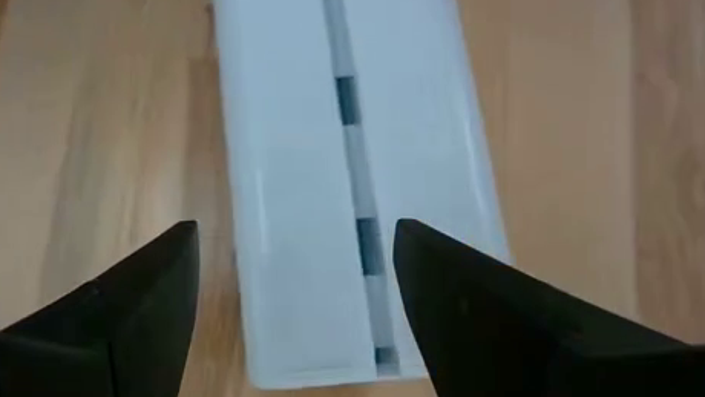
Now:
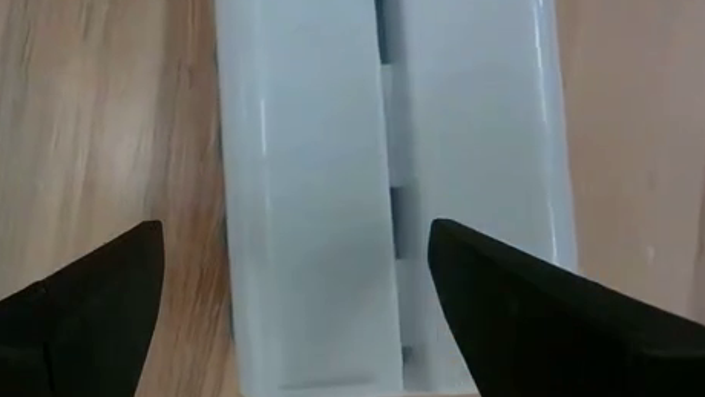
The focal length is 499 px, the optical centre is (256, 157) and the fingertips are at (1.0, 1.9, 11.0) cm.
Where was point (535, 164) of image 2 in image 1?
[468, 196]
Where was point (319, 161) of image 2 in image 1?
[300, 198]
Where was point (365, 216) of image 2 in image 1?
[338, 240]
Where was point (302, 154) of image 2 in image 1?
[287, 192]
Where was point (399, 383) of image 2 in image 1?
[373, 372]
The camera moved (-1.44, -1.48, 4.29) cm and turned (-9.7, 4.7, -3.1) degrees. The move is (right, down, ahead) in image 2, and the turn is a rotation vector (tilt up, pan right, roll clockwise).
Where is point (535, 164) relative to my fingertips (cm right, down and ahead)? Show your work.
Same point in image 1: (468, 196)
Lens distortion: small
With the camera's turn undone = (468, 196) rotated by (9.7, -4.7, 3.1) degrees = (421, 121)
Parallax in x = 421 - 535 = -114 px
Pixels from centre = 421 - 256 = 165 px
Depth = (focal length · move right - pixels from centre · move ahead) / parallax = (499 · (-1.44) - 165 · 4.29) / (-114) = (-718.56 - 707.85) / (-114) = -1426.41 / (-114) = 12.5 cm
Right of the camera = (x - centre x) · depth / focal length = (535 - 256) · 12.5 / 499 = 7.0 cm
Down from the camera = (y - centre y) · depth / focal length = (164 - 157) · 12.5 / 499 = 0.2 cm
From the fingertips = (right, down, depth) - fingertips = (7.0, 0.2, 12.5) - (1.0, 1.9, 11.0) = (6.0, -1.7, 1.5) cm
Would closing now pinch that exact spot? no
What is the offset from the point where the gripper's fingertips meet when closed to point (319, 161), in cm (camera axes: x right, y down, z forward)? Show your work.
Same point in image 1: (300, 198)
Lens distortion: small
With the camera's turn undone = (300, 198) rotated by (9.7, -4.7, 3.1) degrees = (259, 115)
Parallax in x = 259 - 319 = -60 px
Pixels from centre = 259 - 256 = 3 px
Depth = (focal length · move right - pixels from centre · move ahead) / parallax = (499 · (-1.44) - 3 · 4.29) / (-60) = (-718.56 - 12.87) / (-60) = -731.43 / (-60) = 12.2 cm
Right of the camera = (x - centre x) · depth / focal length = (319 - 256) · 12.2 / 499 = 1.5 cm
Down from the camera = (y - centre y) · depth / focal length = (161 - 157) · 12.2 / 499 = 0.1 cm
From the fingertips = (right, down, depth) - fingertips = (1.5, 0.1, 12.2) - (1.0, 1.9, 11.0) = (0.5, -1.8, 1.2) cm
Would closing now pinch that exact spot? no
